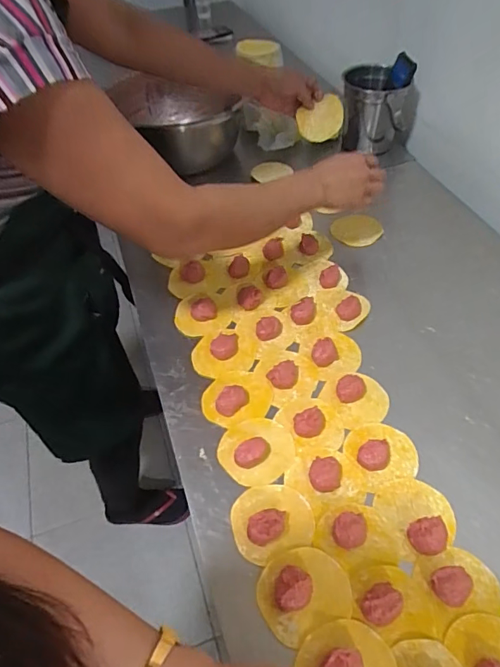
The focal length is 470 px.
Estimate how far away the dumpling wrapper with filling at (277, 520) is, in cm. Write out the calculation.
Edge pixels: (230, 524), (315, 524)
Real size ≈ 8.8 cm
Apparent size = 315 - 230 = 85 px
Depth = focal length × real size / apparent size = 470 × 8.8 / 85 = 48.7 cm
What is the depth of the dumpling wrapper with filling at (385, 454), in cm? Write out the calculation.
Edge pixels: (343, 455), (418, 455)
Real size ≈ 8.5 cm
Apparent size = 418 - 343 = 75 px
Depth = focal length × real size / apparent size = 470 × 8.5 / 75 = 53.3 cm
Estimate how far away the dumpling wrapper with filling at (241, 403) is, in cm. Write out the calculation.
Edge pixels: (201, 399), (272, 399)
Real size ≈ 8.9 cm
Apparent size = 272 - 201 = 71 px
Depth = focal length × real size / apparent size = 470 × 8.9 / 71 = 58.9 cm
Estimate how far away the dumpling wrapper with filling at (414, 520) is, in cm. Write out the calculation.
Edge pixels: (396, 481), (439, 553)
Real size ≈ 8.7 cm
Apparent size = √((439 - 396)² + (553 - 481)²) = 84 px
Depth = focal length × real size / apparent size = 470 × 8.7 / 84 = 48.7 cm
